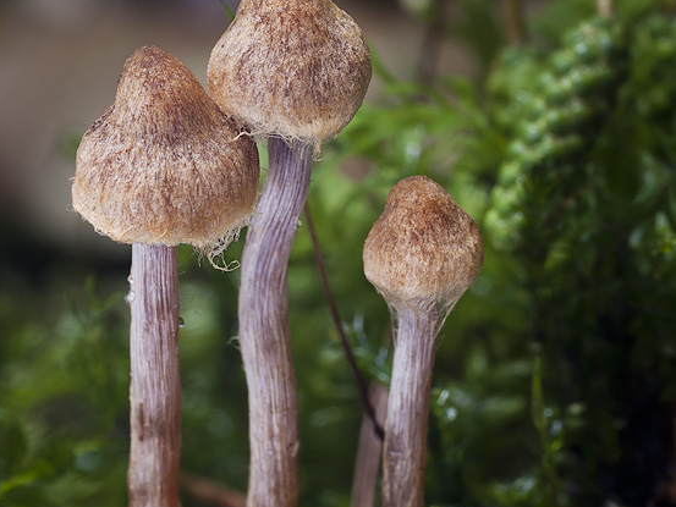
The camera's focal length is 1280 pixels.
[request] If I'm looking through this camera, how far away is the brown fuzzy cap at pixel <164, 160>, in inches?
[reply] ~3.5 in
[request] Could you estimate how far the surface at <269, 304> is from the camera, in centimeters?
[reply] ~10.1 cm
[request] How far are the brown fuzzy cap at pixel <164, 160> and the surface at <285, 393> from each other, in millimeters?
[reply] ~22 mm
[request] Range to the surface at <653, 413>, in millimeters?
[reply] ~125 mm
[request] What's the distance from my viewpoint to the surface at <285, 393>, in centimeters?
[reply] ~10.2 cm
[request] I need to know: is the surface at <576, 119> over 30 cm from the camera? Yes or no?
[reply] no
